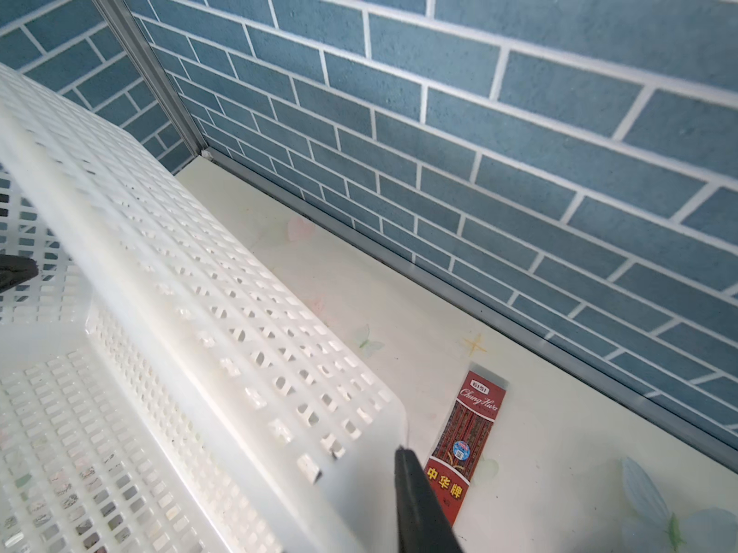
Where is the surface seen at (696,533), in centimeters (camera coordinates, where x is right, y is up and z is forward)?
(33.7, -24.8, 32.3)

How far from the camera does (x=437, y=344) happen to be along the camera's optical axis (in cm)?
42.9

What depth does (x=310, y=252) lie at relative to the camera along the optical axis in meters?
0.522

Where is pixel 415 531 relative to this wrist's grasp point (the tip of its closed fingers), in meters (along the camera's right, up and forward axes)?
(0.012, 0.004, -0.031)

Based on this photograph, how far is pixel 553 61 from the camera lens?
221 millimetres

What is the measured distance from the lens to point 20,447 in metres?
0.206

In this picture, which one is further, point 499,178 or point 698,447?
point 698,447

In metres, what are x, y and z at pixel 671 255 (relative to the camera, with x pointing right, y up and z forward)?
(0.240, 0.015, 0.255)

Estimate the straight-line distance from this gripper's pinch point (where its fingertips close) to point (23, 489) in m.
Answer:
0.253

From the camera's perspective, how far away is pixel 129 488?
212 mm

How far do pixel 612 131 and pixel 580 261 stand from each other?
0.417 feet

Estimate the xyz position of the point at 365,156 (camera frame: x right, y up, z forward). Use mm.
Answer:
(-5, 144, 408)

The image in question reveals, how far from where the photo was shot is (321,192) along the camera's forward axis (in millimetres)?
547

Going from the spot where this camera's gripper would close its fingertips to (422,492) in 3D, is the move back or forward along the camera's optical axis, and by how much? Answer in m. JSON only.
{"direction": "back", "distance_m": 0.020}

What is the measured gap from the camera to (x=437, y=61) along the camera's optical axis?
0.274 metres

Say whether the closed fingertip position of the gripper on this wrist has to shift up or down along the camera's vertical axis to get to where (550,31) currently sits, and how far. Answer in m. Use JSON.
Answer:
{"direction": "up", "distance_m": 0.203}

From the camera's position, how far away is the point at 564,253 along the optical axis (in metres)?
0.321

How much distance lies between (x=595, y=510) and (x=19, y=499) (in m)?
0.497

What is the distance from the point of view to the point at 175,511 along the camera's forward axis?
8.36 inches

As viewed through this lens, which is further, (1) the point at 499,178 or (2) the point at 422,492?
(1) the point at 499,178

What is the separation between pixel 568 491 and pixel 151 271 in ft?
1.443

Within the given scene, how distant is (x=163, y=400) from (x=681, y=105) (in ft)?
1.302

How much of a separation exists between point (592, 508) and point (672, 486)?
94 millimetres

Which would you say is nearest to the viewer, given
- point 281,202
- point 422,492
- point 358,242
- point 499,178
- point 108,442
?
point 422,492

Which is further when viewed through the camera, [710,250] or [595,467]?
[595,467]

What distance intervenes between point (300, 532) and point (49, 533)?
0.247 metres

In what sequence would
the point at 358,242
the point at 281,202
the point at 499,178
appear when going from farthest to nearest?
1. the point at 281,202
2. the point at 358,242
3. the point at 499,178
